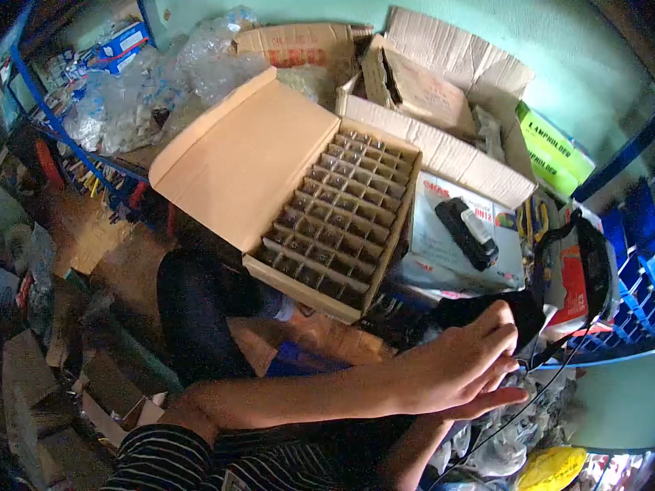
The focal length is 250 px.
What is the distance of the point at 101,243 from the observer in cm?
115.8

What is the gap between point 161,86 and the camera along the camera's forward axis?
410mm

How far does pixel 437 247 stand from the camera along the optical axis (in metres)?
0.296

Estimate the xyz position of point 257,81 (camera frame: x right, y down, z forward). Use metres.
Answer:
(-0.098, -0.230, 0.288)

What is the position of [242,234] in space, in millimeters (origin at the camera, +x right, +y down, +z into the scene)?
(-91, -12, 259)

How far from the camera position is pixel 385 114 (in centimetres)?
32.2

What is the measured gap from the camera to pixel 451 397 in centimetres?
17.0

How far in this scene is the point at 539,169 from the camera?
40.9 centimetres

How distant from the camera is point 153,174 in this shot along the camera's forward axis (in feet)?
0.708

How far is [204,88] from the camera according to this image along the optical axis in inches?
14.32

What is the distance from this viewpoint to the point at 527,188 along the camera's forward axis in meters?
0.297

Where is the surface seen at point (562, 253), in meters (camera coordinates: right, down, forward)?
(0.492, 0.012, 0.353)
